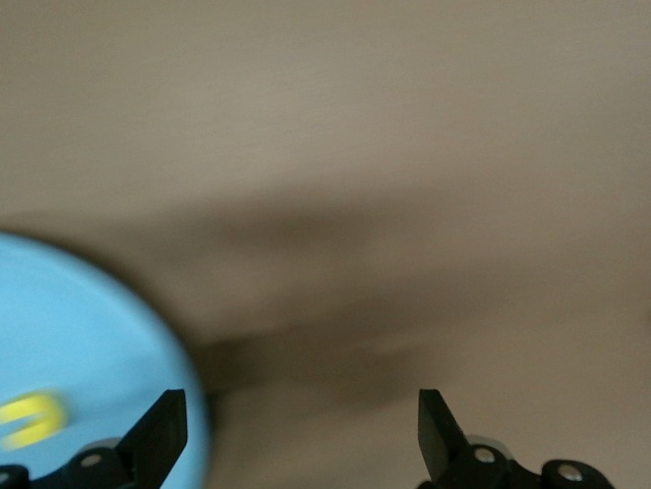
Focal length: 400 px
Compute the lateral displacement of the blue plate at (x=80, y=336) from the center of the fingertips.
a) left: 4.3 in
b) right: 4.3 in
a) left: 4.3 in
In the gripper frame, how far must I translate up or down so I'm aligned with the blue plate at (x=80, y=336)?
Up: 0.7 in.
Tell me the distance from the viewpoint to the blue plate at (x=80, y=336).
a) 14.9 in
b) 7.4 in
b) 7.4 in
